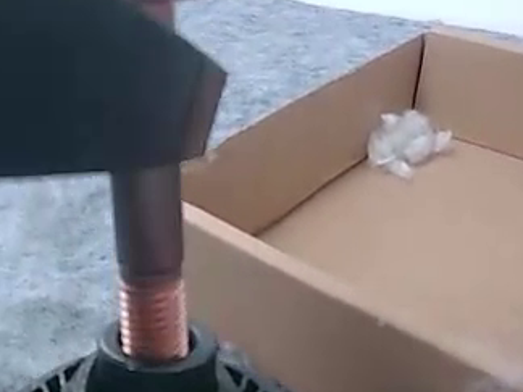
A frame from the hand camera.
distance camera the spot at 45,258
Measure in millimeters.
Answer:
about 252 mm
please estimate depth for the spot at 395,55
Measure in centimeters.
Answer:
about 28.3 cm
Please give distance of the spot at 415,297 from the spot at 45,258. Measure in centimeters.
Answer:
about 12.5 cm
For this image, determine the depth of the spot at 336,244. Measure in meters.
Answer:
about 0.256 m
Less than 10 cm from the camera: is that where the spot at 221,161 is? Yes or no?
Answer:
no
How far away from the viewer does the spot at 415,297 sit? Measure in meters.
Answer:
about 0.233 m
